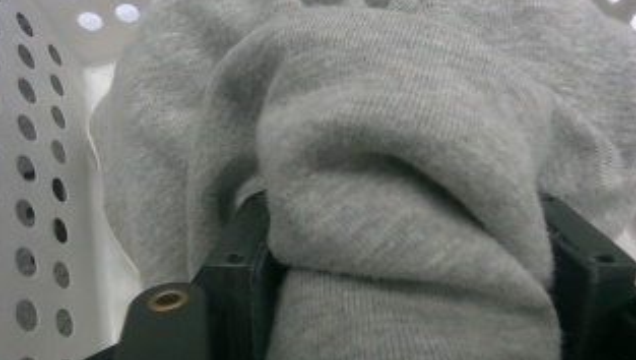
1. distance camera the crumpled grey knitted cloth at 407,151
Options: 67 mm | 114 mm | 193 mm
67 mm
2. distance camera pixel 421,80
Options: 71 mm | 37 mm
71 mm
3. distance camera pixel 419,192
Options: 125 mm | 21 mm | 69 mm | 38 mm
69 mm
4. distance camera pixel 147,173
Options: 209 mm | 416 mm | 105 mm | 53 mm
105 mm
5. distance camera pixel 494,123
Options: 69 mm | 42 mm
69 mm
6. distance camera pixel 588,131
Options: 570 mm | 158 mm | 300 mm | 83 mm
83 mm
